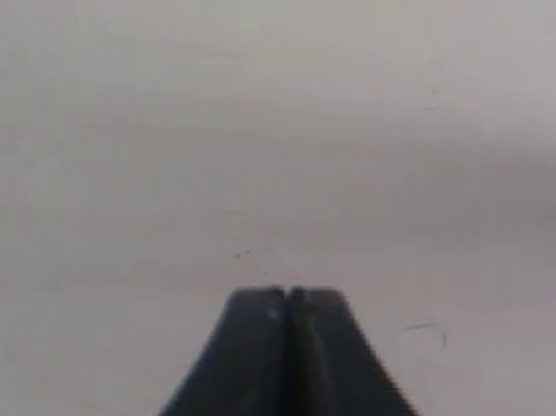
Report the depth value at the spot at (159, 129).
Answer:
455 mm
Out of the spot at (15, 179) and the spot at (271, 359), which is closer in?
Answer:
the spot at (271, 359)
Please tell me the depth of the spot at (155, 345) as seen from the camera.
Answer:
359 mm
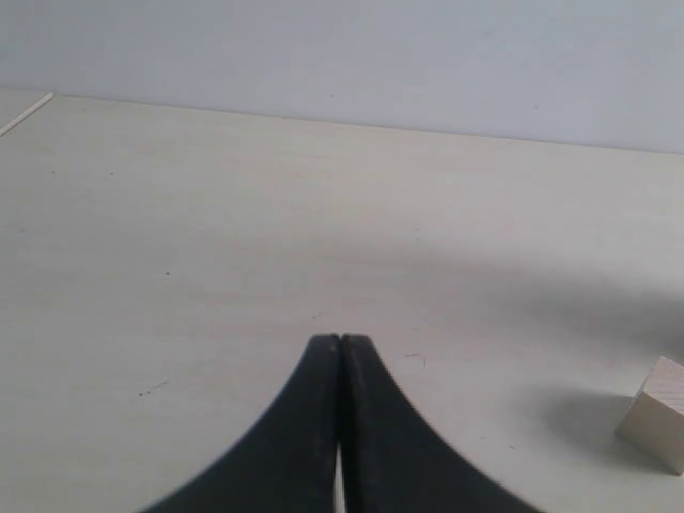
Report the depth value at the spot at (622, 439).
Answer:
322 mm
Out of the spot at (678, 435) and the spot at (453, 104), which is closer in?
Answer:
the spot at (678, 435)
Please tell me the depth of the spot at (465, 268) as seen from the camera.
Answer:
451 mm
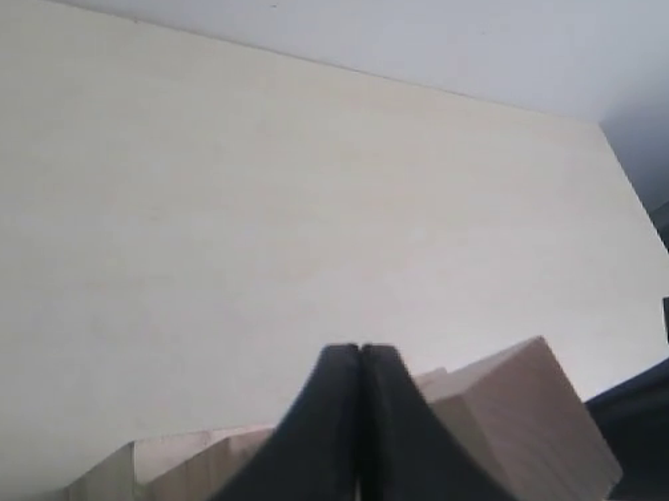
Report the depth value at the spot at (639, 327).
Answer:
670 mm
Out of the spot at (142, 384) and the spot at (633, 340), which is closer in?
Answer:
the spot at (142, 384)
Please tell me the depth of the spot at (93, 129) as seen from the camera.
Answer:
403 mm
